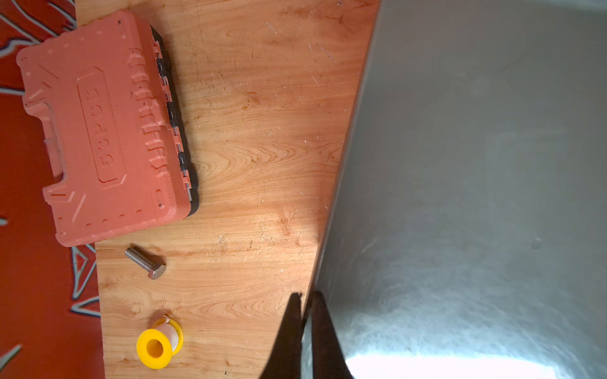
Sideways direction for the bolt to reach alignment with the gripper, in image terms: right.
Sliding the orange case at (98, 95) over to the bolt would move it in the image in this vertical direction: down.
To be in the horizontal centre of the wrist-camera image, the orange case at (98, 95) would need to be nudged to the right.
